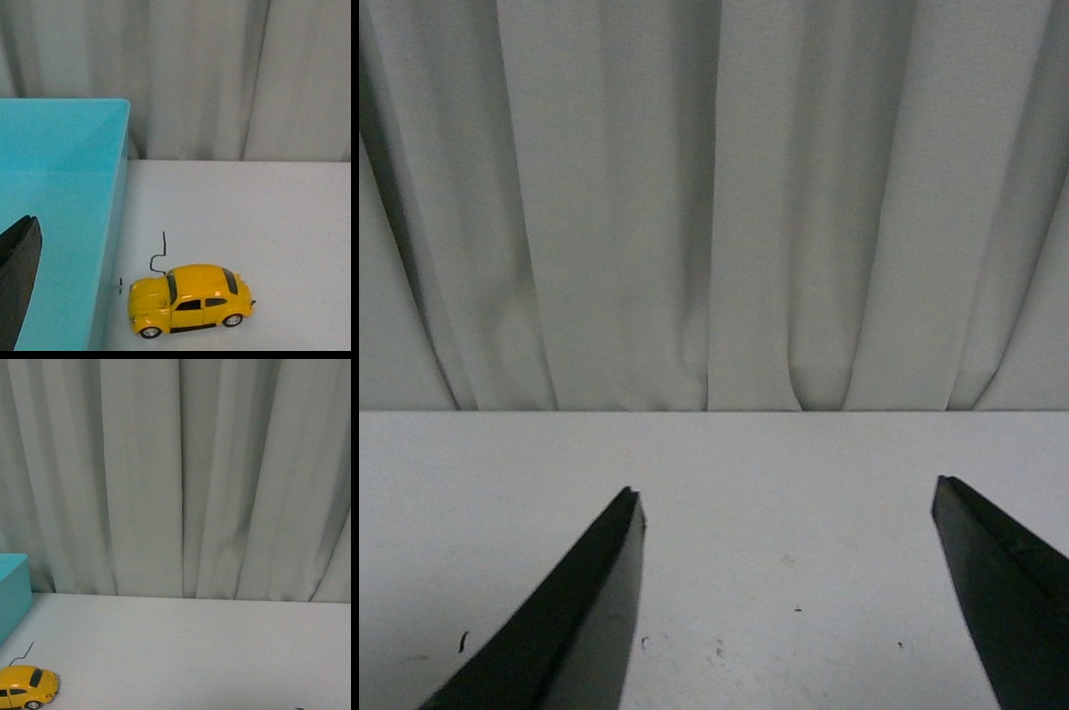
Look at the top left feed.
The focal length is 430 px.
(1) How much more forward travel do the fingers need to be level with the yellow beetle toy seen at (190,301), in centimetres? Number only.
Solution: 14.8
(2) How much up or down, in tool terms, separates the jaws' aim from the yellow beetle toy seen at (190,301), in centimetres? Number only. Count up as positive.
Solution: -22.0
